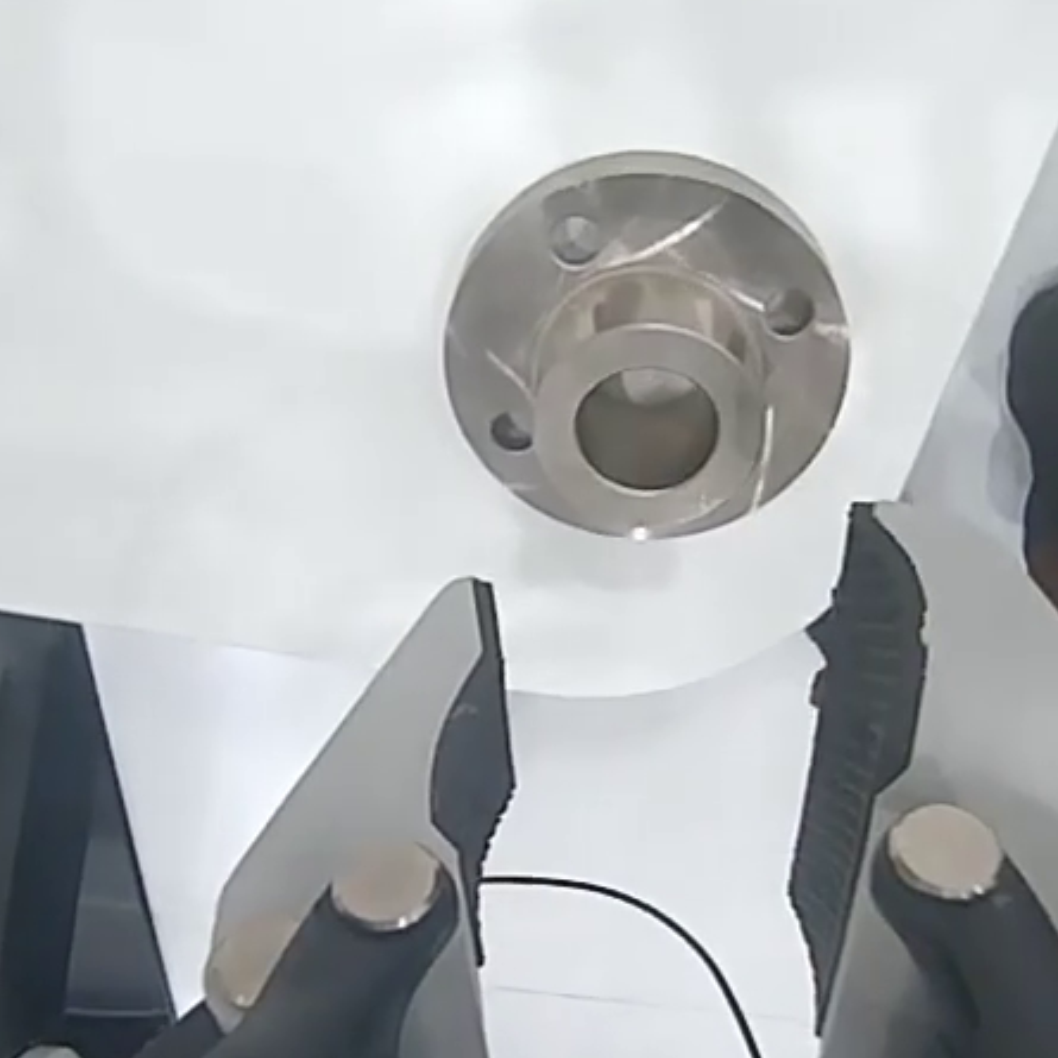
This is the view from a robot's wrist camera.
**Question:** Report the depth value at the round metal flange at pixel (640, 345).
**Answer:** Relative to the camera, the round metal flange at pixel (640, 345) sits at a depth of 0.143 m.

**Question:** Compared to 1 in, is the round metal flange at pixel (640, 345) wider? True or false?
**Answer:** true

